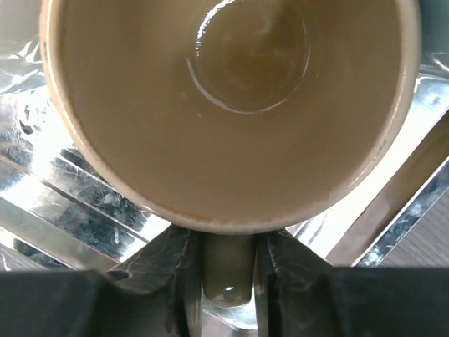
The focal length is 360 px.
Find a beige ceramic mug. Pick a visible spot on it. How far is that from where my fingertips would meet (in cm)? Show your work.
Where the fingertips would meet: at (229, 209), depth ~ 14.9 cm
Beige ceramic mug: at (232, 64), depth ~ 15.4 cm
Forward = object depth - fingertip depth = 15.4 - 14.9 = 0.5 cm
Right of the fingertips ~ 0.1 cm
Down from the fingertips ~ -6.1 cm
Distance = sqrt(forward**2 + right**2 + down**2) = sqrt(0.5**2 + 0.1**2 + (-6.1)**2) = 6.1 cm
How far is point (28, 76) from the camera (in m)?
0.116
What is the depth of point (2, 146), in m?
0.195
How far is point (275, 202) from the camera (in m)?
0.101
